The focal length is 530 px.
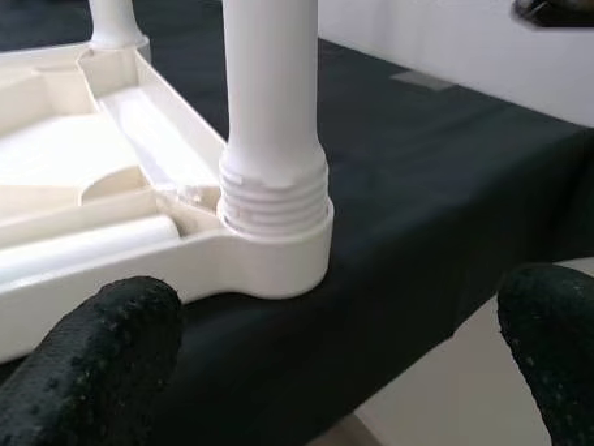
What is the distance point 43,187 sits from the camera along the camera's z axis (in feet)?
0.961

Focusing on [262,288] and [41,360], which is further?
[262,288]

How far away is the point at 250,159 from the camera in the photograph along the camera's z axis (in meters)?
0.228

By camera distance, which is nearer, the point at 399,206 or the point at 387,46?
the point at 399,206

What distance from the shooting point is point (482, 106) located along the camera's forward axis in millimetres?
467

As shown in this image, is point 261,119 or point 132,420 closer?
point 132,420

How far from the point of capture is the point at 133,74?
19.11 inches

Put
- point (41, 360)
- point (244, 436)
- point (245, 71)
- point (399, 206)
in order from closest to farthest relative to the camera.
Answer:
point (41, 360) < point (245, 71) < point (244, 436) < point (399, 206)

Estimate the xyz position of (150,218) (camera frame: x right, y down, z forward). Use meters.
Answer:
(-0.075, -0.002, 0.274)

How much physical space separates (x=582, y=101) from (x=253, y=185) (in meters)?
0.316

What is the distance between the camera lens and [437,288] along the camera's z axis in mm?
327

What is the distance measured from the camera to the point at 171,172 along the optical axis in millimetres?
357

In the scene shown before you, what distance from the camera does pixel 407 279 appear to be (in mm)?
301

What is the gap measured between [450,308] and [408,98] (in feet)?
0.720

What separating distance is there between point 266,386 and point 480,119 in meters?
0.298

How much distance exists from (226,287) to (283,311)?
0.030 metres

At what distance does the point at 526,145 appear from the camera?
39.4cm

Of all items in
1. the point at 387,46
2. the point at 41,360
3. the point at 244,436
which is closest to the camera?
the point at 41,360

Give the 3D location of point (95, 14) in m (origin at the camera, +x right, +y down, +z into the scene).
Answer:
(-0.177, -0.183, 0.479)

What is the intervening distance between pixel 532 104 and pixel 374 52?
199mm

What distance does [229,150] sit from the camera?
9.17 inches

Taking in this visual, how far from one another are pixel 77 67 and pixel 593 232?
0.449 metres

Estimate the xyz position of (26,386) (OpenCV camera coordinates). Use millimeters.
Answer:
(-33, 20, 64)
